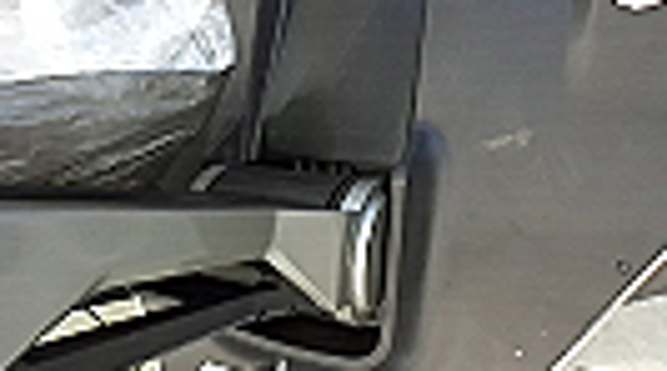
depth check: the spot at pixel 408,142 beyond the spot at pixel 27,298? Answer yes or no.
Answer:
Yes
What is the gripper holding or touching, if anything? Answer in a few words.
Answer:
Can't tell from this view
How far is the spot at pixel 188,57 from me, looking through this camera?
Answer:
Approx. 30.2 cm
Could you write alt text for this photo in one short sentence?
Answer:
A blurry close-up of grey and black parts with a shiny curved edge, in front of a plain grey surface.
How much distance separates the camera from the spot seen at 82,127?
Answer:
Approx. 28.6 cm
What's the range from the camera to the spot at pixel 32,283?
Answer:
Approx. 16.1 cm
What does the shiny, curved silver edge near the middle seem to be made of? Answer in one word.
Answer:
Metal
